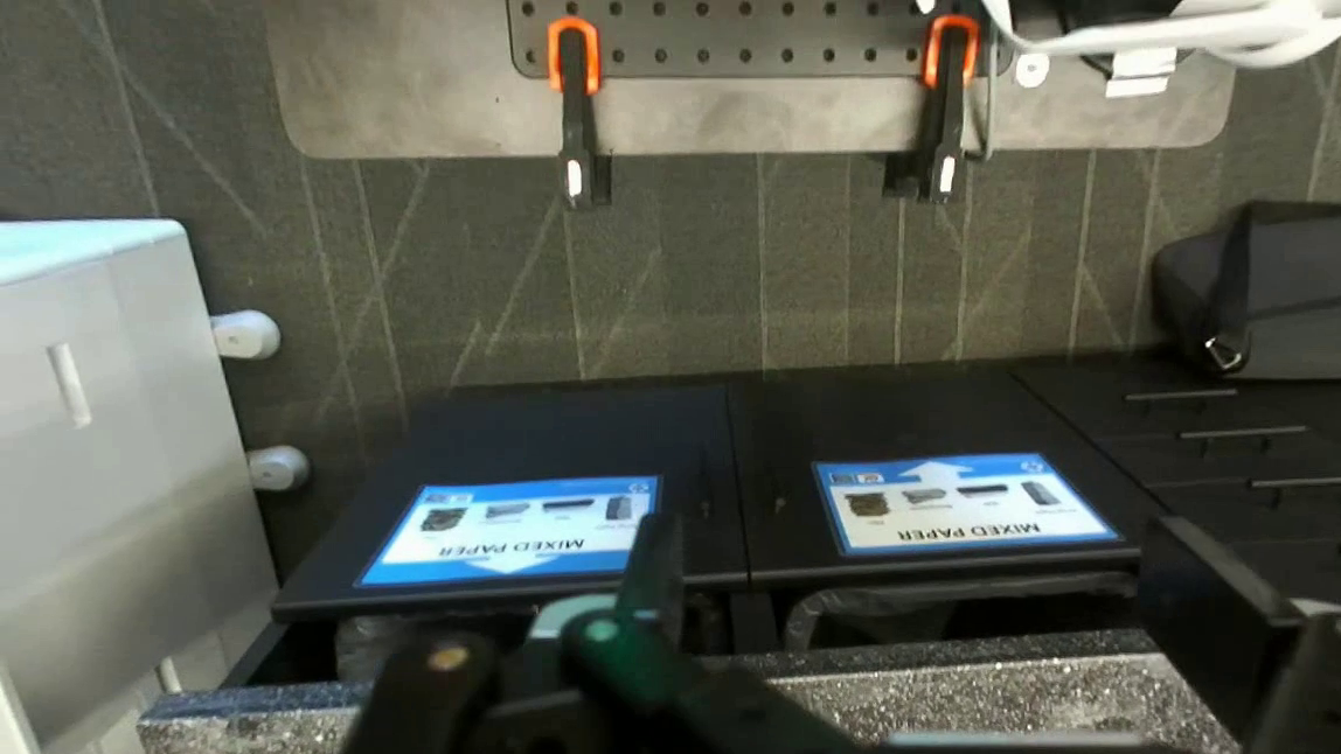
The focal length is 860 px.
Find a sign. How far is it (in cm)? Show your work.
Pixel: (952, 503)
Edges: (829, 510), (1079, 496)
Size in the image = √((1079 - 829)² + (510 - 496)²) = 250 px
Physical size ≈ 27.4 cm
Distance = focal length · physical size / size in the image = 860 · 27.4 / 250 = 94.3 cm
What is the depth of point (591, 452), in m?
1.124
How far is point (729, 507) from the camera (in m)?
0.959
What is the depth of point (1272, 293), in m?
1.265
